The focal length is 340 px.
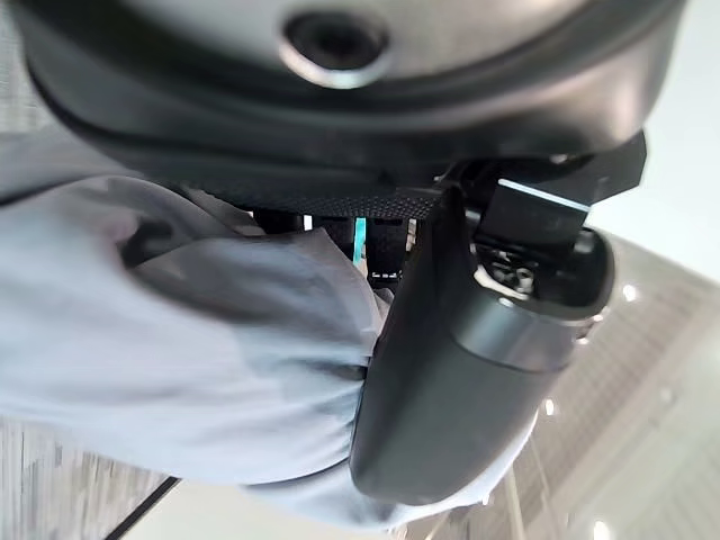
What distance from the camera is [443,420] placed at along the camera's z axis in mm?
81

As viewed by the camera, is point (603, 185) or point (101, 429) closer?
point (603, 185)

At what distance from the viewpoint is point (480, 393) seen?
2.84 inches

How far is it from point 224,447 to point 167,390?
0.95 inches

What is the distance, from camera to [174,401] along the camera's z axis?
98mm

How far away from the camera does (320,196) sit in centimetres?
7.2

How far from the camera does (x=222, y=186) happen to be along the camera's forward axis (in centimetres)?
6.6

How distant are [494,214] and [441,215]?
11mm

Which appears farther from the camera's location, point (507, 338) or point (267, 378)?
point (267, 378)

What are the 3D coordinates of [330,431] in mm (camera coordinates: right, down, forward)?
(-14, 46, 106)

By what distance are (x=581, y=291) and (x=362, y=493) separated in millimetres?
87

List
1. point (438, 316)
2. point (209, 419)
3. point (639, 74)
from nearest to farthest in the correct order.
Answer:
point (639, 74)
point (438, 316)
point (209, 419)

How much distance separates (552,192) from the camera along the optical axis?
0.06 meters

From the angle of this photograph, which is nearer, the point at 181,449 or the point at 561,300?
the point at 561,300

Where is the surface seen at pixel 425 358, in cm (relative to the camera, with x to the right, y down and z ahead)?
(1.1, 1.7, 7.6)

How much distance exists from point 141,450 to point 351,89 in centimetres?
11.7

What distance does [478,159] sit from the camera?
60mm

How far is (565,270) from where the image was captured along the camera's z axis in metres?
0.07

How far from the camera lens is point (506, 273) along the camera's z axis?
62 mm

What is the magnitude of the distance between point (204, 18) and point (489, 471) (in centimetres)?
12.2

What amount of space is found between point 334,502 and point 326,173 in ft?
0.34

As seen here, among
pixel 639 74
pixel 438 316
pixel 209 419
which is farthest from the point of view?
pixel 209 419

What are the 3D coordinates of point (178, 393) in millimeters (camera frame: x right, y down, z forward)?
(-56, 31, 97)
